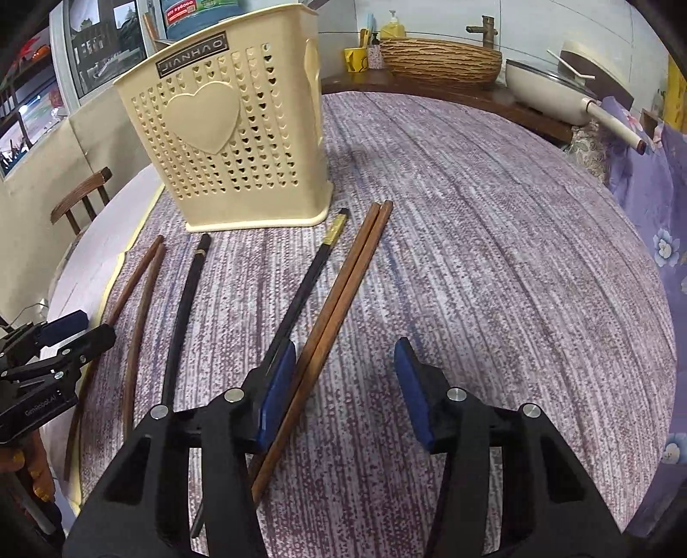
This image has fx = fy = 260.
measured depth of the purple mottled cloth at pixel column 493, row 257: 0.160 m.
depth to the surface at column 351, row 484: 0.088 m.
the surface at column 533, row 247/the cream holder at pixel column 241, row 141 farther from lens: The surface at column 533, row 247.
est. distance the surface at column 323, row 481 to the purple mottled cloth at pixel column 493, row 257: 0.167 m.
